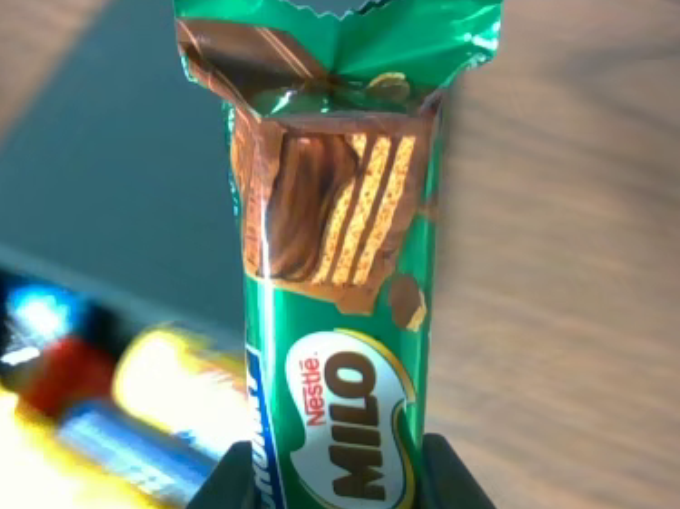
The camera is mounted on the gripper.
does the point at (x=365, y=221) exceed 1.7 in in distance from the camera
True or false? true
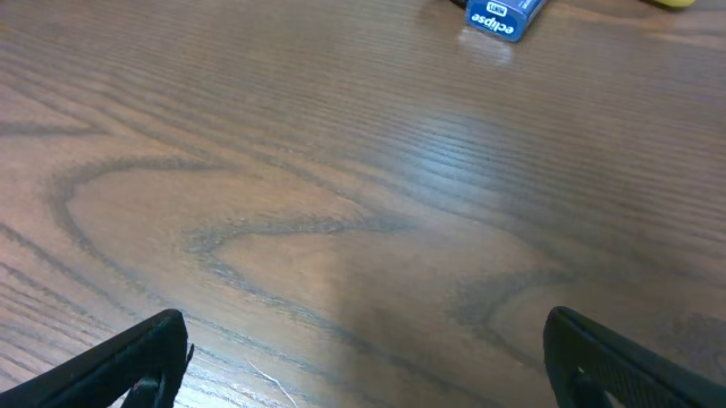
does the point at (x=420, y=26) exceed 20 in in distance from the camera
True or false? false
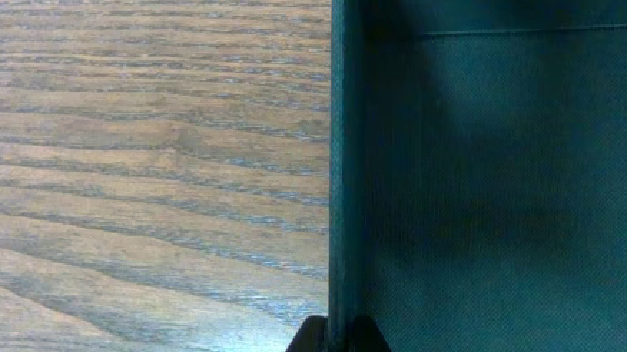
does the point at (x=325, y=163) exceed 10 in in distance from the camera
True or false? false
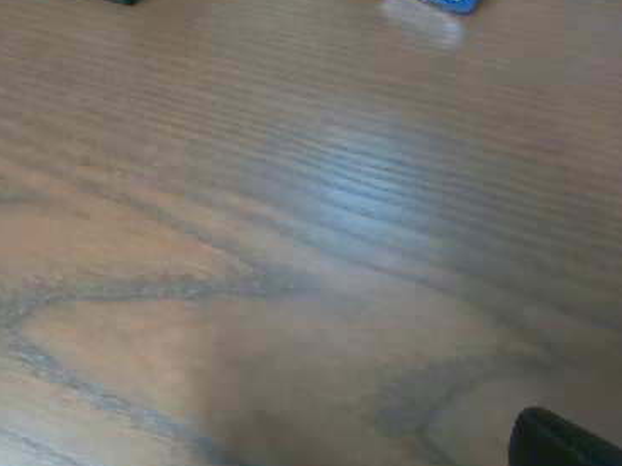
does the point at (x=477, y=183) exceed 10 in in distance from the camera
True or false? false
